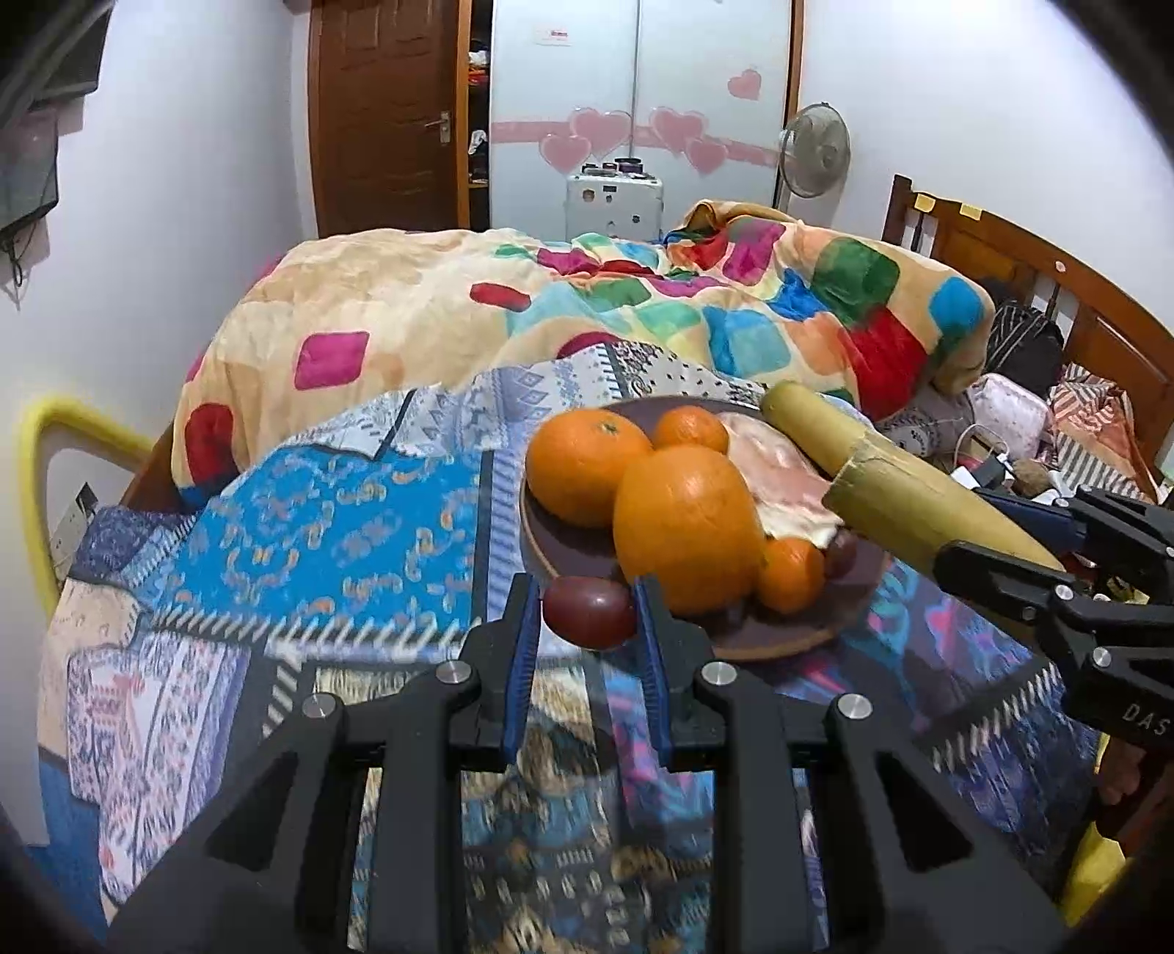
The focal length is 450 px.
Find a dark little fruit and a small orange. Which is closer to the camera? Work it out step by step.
Dark little fruit: pixel (588, 610), depth ≈ 11.1 cm
Small orange: pixel (682, 425), depth ≈ 20.6 cm
Compare the depths: 11.1 < 20.6
Answer: dark little fruit
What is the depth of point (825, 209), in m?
1.533
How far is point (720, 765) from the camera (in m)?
0.061
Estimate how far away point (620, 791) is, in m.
0.129
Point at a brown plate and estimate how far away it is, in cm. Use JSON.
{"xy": [748, 634], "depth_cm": 16.6}
